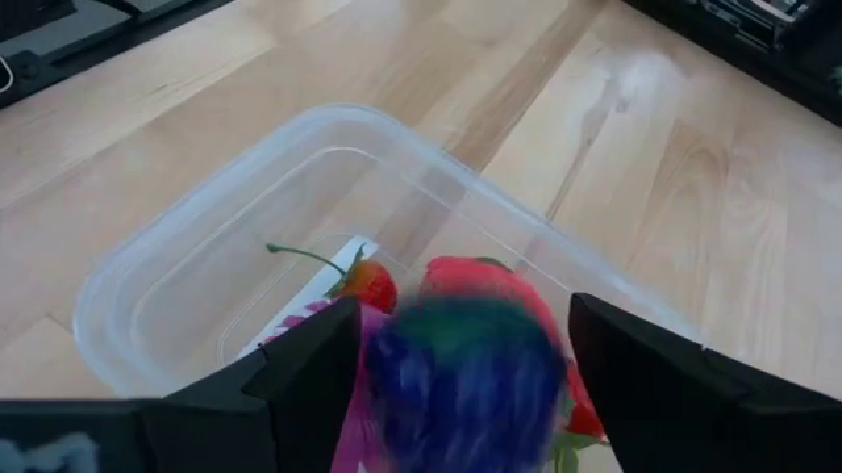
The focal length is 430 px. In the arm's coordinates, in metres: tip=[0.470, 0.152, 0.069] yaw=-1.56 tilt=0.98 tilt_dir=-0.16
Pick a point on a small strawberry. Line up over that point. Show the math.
Small strawberry: at (366, 281)
Going straight down, the gripper lands at: (463, 310)
Offset right in the picture ≈ -0.021 m
Offset up in the picture ≈ 0.028 m
Picture right, in the arm's axes = (cos(yaw), sin(yaw)) = (cos(-1.56), sin(-1.56)) = (0.011, -1.000)
Picture up, in the arm's axes = (-sin(yaw), cos(yaw)) = (1.000, 0.011)
Move = offset right × picture right + offset up × picture up = -0.021 × (0.011, -1.000) + 0.028 × (1.000, 0.011) = (0.028, 0.021) m
Target = tip + move = (0.470, 0.152) + (0.028, 0.021) = (0.498, 0.173) m
Length of the move = √(0.028² + 0.021²) = 0.035 m
Lined up to begin with (within 0.02 m)? 0.035 ≥ 0.02, so no
